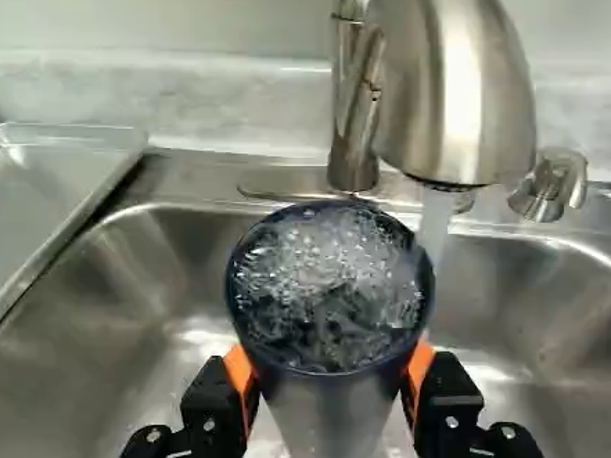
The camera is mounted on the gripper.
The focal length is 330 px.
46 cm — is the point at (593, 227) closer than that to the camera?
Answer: yep
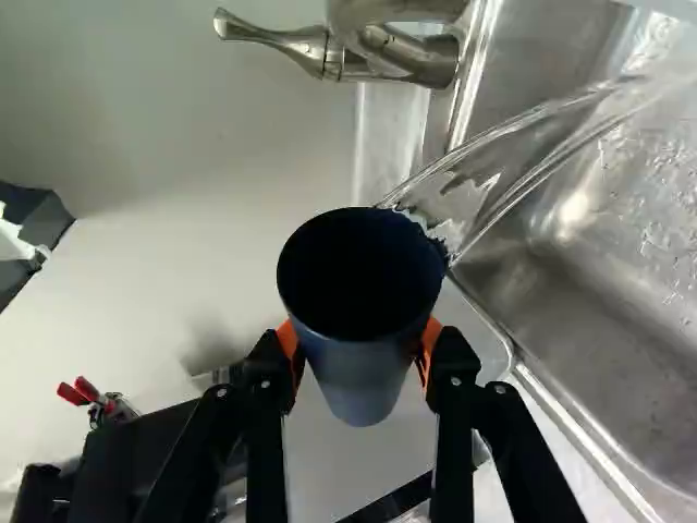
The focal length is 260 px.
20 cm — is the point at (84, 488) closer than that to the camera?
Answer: nope
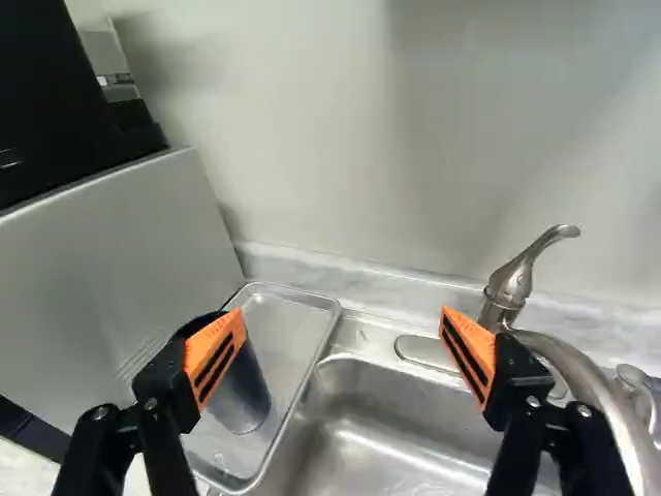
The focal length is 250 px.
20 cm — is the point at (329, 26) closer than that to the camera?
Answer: nope
